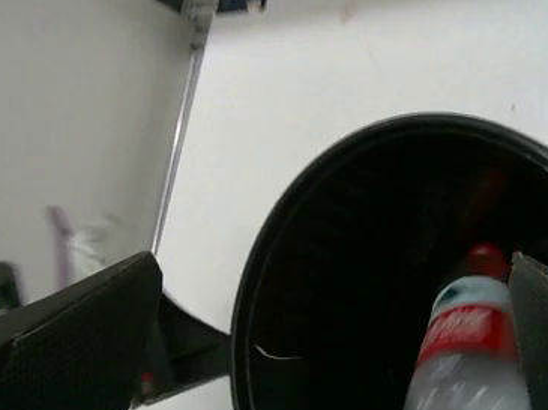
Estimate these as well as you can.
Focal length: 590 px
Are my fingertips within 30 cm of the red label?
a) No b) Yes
b)
